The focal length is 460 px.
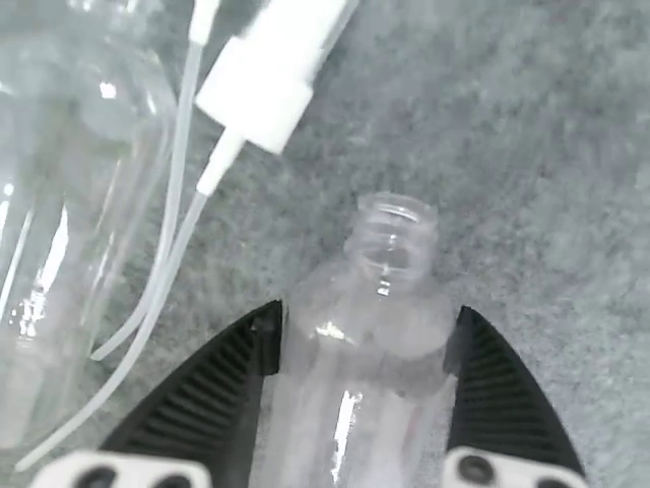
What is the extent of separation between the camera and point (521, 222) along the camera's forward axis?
0.461ft

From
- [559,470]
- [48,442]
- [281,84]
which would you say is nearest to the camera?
[559,470]

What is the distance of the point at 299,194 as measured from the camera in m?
0.13

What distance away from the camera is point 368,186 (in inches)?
5.24

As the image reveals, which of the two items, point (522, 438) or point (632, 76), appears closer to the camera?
point (522, 438)

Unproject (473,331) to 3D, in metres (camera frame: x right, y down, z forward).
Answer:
(0.037, 0.023, 0.121)

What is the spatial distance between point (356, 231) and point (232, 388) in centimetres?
5.8

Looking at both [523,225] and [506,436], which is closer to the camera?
[506,436]

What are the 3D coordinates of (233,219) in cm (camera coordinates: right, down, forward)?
(-2.9, -0.7, 13.3)

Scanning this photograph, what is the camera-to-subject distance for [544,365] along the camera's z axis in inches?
6.21

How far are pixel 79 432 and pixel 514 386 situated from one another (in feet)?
0.45

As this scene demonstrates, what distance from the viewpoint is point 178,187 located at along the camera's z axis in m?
0.13

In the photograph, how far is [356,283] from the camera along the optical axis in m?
0.13

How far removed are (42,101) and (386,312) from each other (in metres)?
0.11

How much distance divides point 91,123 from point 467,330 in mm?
113

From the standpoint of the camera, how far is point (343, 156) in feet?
0.43

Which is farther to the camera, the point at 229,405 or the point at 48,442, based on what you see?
the point at 48,442

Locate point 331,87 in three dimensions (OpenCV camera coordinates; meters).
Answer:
(0.000, -0.042, 0.124)

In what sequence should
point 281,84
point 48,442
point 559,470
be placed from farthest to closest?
point 48,442 → point 281,84 → point 559,470

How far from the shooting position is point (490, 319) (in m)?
0.15

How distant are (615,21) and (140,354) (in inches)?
6.60

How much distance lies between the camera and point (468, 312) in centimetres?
12.9
